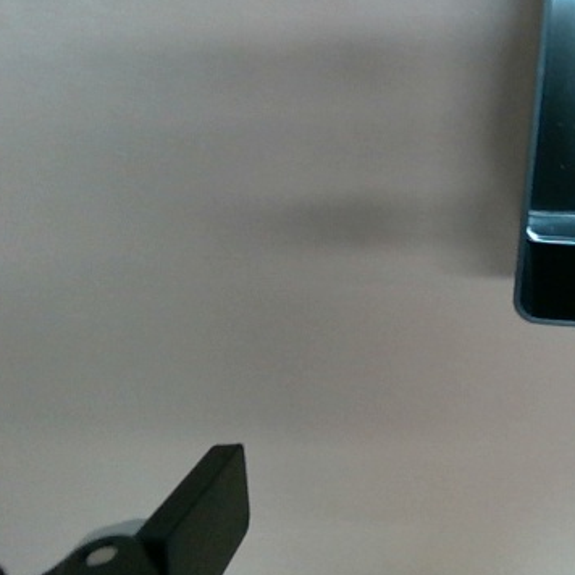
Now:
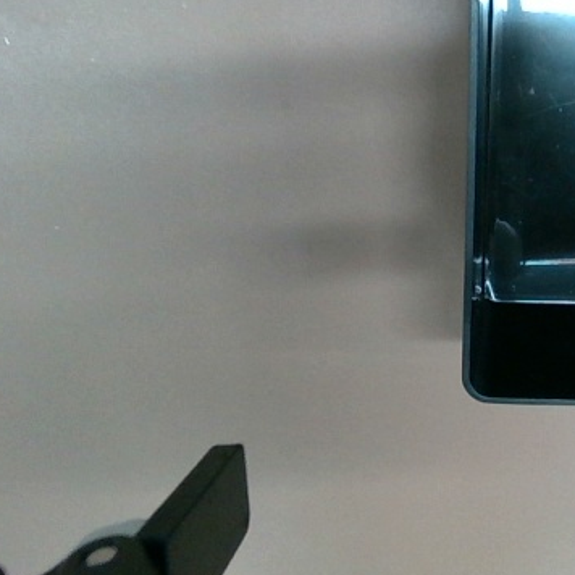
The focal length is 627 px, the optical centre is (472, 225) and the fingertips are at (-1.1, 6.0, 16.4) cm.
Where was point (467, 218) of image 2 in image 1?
[529, 158]
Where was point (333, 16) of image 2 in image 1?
out of view
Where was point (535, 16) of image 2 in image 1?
out of view
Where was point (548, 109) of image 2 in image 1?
out of view
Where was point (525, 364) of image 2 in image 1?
[569, 293]
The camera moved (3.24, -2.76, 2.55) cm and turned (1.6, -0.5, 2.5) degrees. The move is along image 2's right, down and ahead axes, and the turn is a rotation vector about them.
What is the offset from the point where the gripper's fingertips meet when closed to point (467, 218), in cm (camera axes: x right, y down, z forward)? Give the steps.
In image 1: (529, 158)
Lens distortion: small
Without the rotation = (529, 158) rotated by (-1.6, 0.5, -2.5) degrees = (532, 173)
Parallax in x = 532 − 467 = 65 px
Pixels from centre = 532 − 472 = 60 px
Depth = (focal length × move right − pixels from centre × move ahead) ÷ parallax = (627 × 3.24 − 60 × 2.55) ÷ 65 = (2031.48 − 153) ÷ 65 = 1878.48 ÷ 65 = 28.9 cm
Right of the camera = (x − centre x) × depth ÷ focal length = (467 − 472) × 28.9 ÷ 627 = -0.2 cm
Down from the camera = (y − centre y) × depth ÷ focal length = (218 − 225) × 28.9 ÷ 627 = -0.3 cm
Offset = (right, down, depth) − fingertips = (-0.2, -0.3, 28.9) − (-1.1, 6.0, 16.4) = (0.9, -6.3, 12.5) cm
If I closed now, would that point be between the fingertips? no
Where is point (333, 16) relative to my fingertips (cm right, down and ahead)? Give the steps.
In image 1: out of view, so can't triangulate
Estimated depth ≈ 35.3 cm
Right of the camera = (x − centre x) × depth ÷ focal length = (333 − 472) × 35.3 ÷ 627 = -7.8 cm
Down from the camera = (y − centre y) × depth ÷ focal length = (16 − 225) × 35.3 ÷ 627 = -11.8 cm
Offset = (right, down, depth) − fingertips = (-7.8, -11.8, 35.3) − (-1.1, 6.0, 16.4) = (-6.7, -17.8, 18.9) cm
If I closed now, would that point be between the fingertips? no
